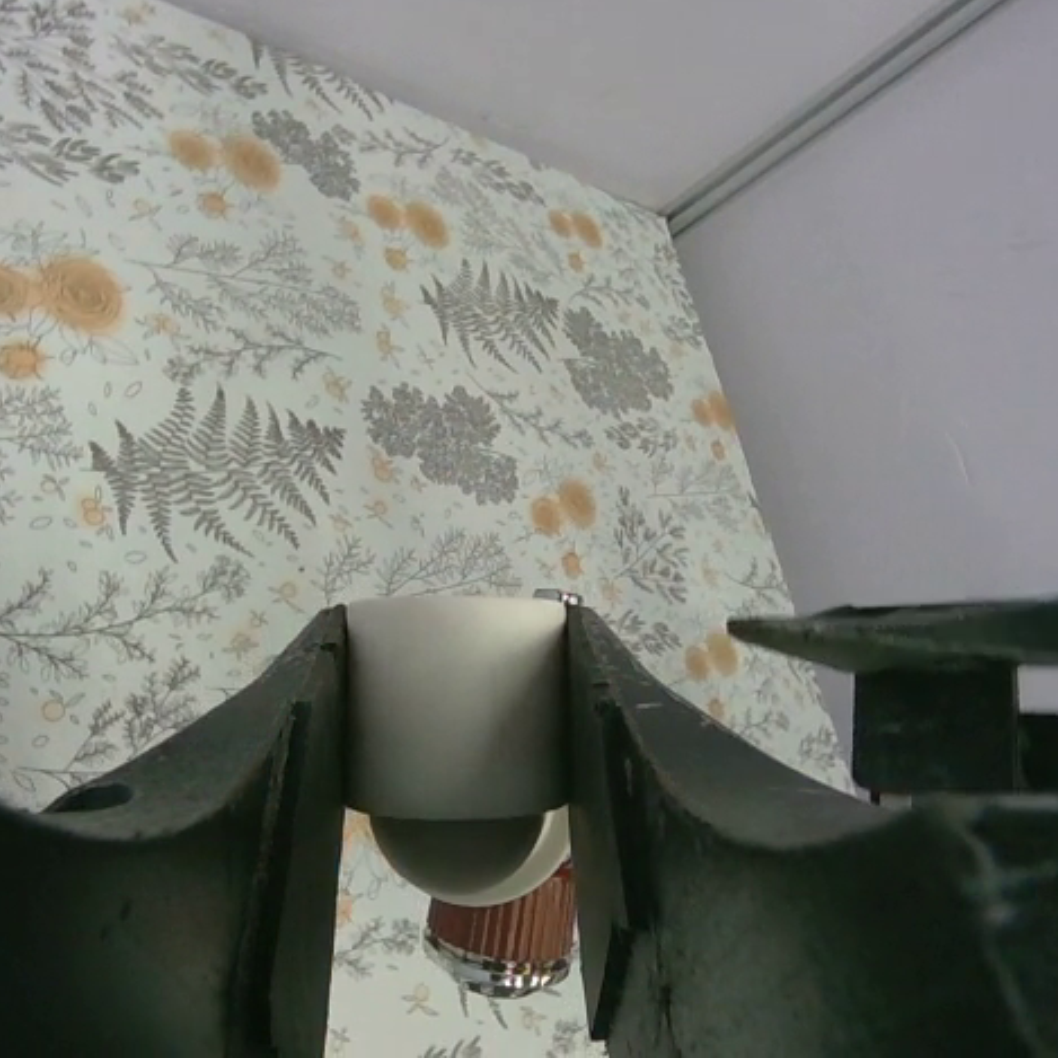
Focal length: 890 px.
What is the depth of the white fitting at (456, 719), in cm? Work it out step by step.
True size ≈ 3.1 cm
Edges: (456, 598), (456, 820)
Apparent size = 820 − 598 = 222 px
Distance from the camera = focal length × true size ÷ apparent size = 890 × 3.1 ÷ 222 = 12.4 cm
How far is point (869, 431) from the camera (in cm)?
83.3
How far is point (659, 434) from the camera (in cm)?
78.0
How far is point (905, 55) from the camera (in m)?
0.793
